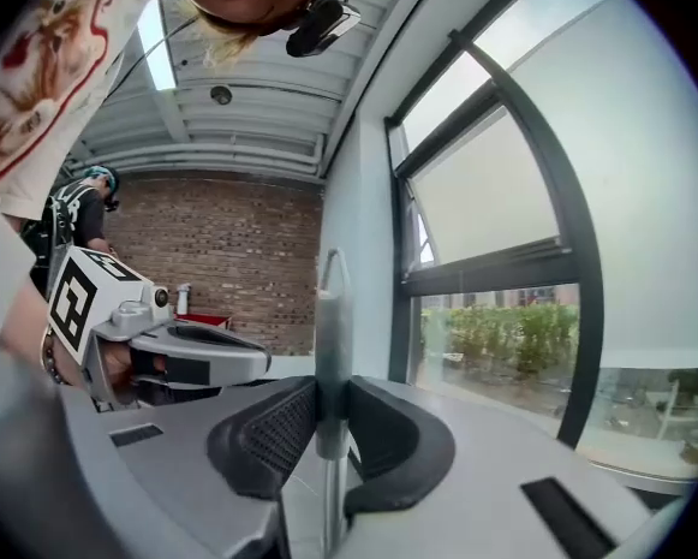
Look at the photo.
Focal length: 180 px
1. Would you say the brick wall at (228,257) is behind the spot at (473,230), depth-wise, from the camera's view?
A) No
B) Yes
B) Yes
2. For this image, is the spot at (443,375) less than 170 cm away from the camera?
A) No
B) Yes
B) Yes
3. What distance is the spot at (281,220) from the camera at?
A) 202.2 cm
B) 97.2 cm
A) 202.2 cm
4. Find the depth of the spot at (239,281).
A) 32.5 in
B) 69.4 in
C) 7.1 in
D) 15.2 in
B) 69.4 in
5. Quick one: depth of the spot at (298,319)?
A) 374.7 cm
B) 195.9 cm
B) 195.9 cm
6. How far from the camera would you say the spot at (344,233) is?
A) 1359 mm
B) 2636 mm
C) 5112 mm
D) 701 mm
A) 1359 mm
